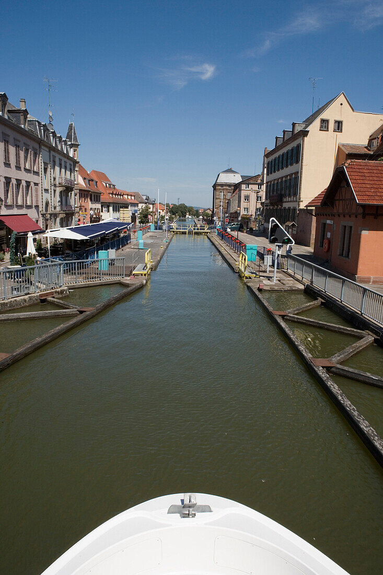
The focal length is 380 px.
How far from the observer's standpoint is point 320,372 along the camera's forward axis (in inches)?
335

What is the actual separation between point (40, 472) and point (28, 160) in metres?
26.7

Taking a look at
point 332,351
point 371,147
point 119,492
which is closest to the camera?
point 119,492

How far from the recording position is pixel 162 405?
7.39 m

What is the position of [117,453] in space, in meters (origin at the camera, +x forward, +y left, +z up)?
(5.97, 1.14, -2.59)

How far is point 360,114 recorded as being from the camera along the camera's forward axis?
34.1m

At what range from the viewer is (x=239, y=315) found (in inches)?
534

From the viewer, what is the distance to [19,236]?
970 inches

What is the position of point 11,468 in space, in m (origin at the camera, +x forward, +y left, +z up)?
(5.63, 2.64, -2.65)

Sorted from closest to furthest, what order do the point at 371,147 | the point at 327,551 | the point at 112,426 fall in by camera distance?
the point at 327,551
the point at 112,426
the point at 371,147

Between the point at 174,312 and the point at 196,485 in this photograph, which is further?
the point at 174,312

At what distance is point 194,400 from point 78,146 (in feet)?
144

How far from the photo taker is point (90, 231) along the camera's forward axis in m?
21.8

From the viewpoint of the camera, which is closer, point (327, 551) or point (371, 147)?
point (327, 551)

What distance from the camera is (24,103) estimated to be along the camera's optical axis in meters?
31.1

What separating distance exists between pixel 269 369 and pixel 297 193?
2982 centimetres

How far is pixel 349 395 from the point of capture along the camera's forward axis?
791 centimetres

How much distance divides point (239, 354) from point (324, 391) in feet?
8.30

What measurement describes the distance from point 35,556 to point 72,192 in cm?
4034

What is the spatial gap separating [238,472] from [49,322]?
8.85 m

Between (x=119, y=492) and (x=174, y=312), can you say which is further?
(x=174, y=312)

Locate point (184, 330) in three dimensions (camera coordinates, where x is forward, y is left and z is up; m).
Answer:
(11.71, 0.22, -1.30)

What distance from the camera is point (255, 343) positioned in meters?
10.9
